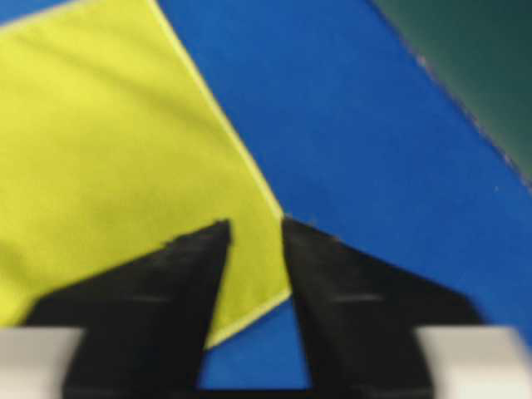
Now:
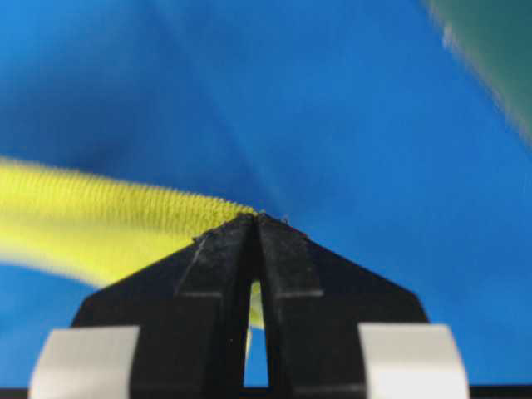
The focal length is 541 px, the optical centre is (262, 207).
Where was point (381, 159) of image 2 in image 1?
[382, 169]
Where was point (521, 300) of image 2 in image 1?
[523, 314]
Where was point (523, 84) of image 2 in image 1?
[523, 112]
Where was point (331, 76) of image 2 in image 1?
[337, 93]
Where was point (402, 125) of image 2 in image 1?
[404, 140]
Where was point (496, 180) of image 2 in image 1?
[497, 197]
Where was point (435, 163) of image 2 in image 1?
[436, 177]
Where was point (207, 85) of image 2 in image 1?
[217, 93]
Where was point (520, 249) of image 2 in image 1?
[522, 264]
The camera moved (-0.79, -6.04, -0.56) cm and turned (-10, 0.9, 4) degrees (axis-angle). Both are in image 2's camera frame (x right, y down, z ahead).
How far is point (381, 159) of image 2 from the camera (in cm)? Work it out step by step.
Same point in image 1: (382, 169)
Lens distortion: small
Without the rotation = (382, 169) rotated by (10, -0.9, -4) degrees = (370, 64)
Parallax in y = 64 - 159 = -95 px
Pixels from centre = 64 - 207 = -143 px
Depth = (focal length * move down - pixels from centre * move ahead) / parallax = (541 * (-6.04) - (-143) * (-0.56)) / (-95) = (-3267.64 - 80.08) / (-95) = -3347.72 / (-95) = 35.2 cm
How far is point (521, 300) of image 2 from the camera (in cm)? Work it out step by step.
Same point in image 1: (523, 314)
Lens distortion: small
Without the rotation = (523, 314) rotated by (10, -0.9, -4) degrees = (512, 200)
Parallax in y = 200 - 300 = -100 px
Pixels from centre = 200 - 207 = -7 px
Depth = (focal length * move down - pixels from centre * move ahead) / parallax = (541 * (-6.04) - (-7) * (-0.56)) / (-100) = (-3267.64 - 3.92) / (-100) = -3271.56 / (-100) = 32.7 cm
